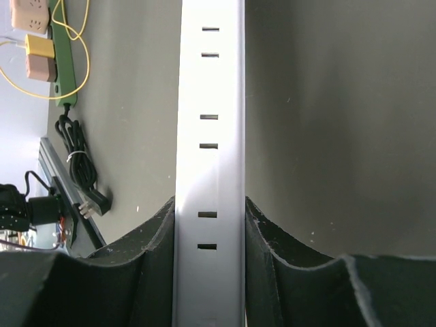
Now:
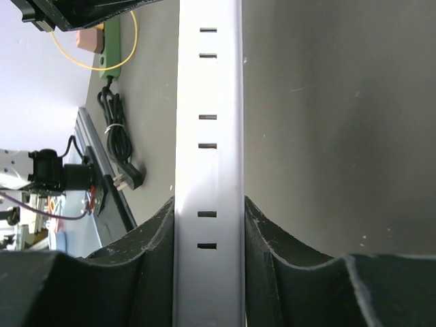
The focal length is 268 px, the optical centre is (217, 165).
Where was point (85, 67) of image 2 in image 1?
[40, 98]
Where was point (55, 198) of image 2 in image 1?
[26, 235]
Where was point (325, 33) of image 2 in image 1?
[255, 46]
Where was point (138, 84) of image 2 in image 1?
[95, 109]
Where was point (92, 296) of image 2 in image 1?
on the gripper
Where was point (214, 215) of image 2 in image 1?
moved
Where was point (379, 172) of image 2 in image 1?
[316, 171]
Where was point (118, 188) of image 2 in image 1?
[86, 216]
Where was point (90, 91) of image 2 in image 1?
[50, 121]
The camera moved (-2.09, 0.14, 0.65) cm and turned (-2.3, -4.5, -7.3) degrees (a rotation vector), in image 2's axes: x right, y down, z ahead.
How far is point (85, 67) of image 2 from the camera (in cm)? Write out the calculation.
In image 1: (40, 98)
Lens distortion: small
Without the rotation = (40, 98) rotated by (2.3, 4.5, 7.3) degrees = (77, 70)
Parallax in x = 77 - 85 = -8 px, too small to triangulate
Depth by eye ≈ 76.9 cm
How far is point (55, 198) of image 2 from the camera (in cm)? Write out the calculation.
In image 1: (26, 235)
Lens distortion: small
Without the rotation = (26, 235) rotated by (2.3, 4.5, 7.3) degrees = (51, 198)
Parallax in x = 51 - 55 = -4 px, too small to triangulate
Depth by eye ≈ 106.3 cm
